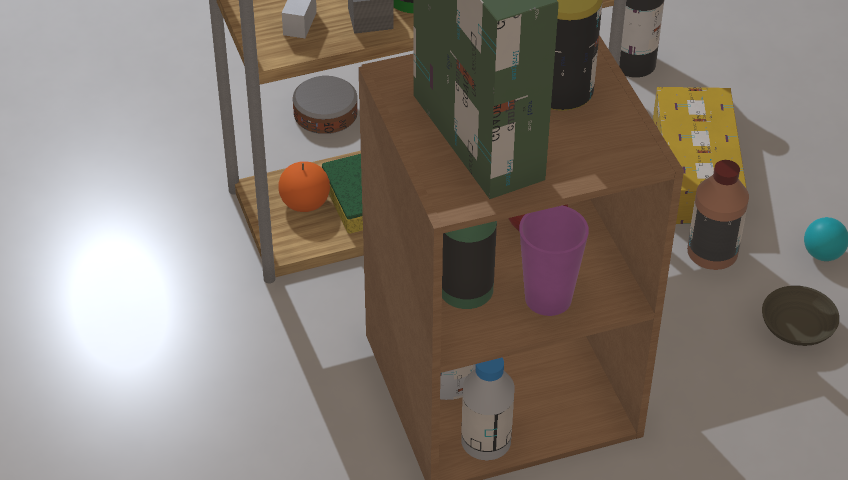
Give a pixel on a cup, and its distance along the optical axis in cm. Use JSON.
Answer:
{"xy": [552, 257], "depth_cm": 175.7}

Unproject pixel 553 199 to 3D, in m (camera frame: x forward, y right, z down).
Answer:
(1.665, 0.121, -0.038)

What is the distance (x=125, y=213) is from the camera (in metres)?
2.23

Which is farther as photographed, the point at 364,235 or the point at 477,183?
the point at 364,235

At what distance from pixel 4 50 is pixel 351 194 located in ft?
1.94

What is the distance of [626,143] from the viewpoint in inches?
67.69

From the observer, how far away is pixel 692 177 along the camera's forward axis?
2.20 metres

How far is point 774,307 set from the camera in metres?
2.11

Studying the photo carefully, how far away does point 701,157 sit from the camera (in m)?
2.22

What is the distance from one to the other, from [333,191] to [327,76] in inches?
8.90

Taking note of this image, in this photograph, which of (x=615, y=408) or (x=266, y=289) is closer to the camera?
(x=615, y=408)

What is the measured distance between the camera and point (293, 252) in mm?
2160

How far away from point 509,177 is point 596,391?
0.45 meters

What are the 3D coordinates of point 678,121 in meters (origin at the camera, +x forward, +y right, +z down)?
(2.267, 0.324, -0.151)

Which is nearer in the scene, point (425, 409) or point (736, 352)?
point (425, 409)

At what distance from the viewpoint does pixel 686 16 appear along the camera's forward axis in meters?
2.51

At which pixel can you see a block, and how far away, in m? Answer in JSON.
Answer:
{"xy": [298, 17], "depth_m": 1.942}

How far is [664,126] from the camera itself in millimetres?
2260

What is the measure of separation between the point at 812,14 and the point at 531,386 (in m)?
0.81
